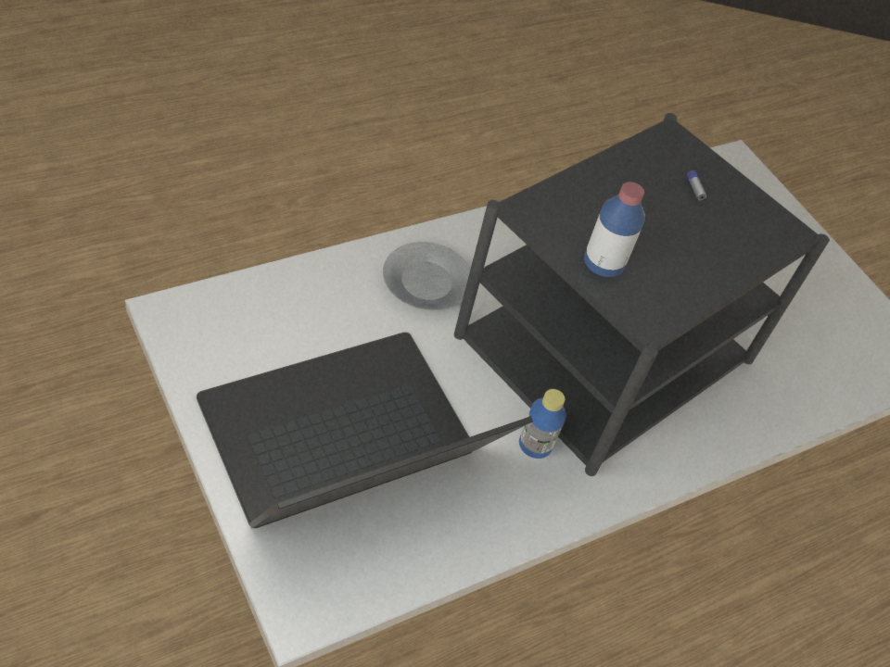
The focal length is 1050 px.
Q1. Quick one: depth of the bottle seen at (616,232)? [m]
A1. 1.4m

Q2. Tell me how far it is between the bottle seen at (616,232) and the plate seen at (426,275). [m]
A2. 0.5m

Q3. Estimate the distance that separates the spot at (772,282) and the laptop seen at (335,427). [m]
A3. 0.9m

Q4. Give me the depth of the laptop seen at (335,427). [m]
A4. 1.6m

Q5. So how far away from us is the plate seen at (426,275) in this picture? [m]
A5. 1.8m

